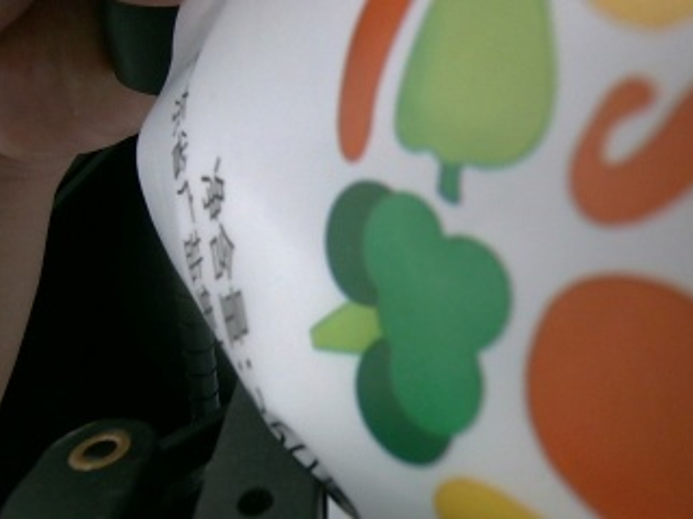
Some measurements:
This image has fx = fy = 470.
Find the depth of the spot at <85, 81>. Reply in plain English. About 9.9 centimetres from the camera.
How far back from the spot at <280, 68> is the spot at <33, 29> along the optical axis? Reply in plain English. The gap is 3.8 centimetres.
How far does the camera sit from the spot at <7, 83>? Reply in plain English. It's roughly 9.5 centimetres from the lens.
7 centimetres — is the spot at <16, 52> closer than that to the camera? no
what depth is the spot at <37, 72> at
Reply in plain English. 9.6 centimetres from the camera.
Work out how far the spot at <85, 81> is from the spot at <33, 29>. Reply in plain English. It comes to 1.1 centimetres.
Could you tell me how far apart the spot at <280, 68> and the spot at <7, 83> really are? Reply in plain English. Looks like 7.0 centimetres.
